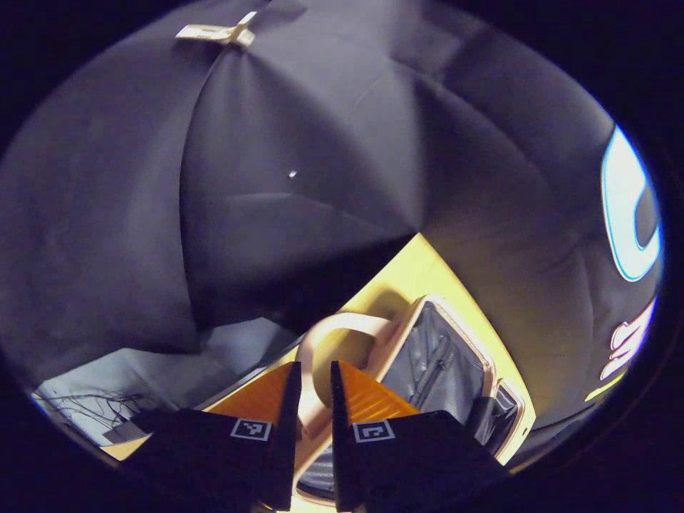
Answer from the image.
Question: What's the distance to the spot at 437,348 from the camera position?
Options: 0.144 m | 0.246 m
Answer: 0.246 m

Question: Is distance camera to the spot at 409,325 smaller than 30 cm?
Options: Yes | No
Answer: Yes

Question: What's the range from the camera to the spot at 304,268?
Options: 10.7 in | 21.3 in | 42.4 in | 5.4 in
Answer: 21.3 in

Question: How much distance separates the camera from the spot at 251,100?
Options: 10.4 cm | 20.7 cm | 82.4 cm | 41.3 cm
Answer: 20.7 cm

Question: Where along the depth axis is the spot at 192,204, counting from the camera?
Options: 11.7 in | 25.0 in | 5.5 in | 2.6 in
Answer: 11.7 in

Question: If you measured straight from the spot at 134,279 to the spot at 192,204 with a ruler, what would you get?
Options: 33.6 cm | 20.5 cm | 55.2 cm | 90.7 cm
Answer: 20.5 cm

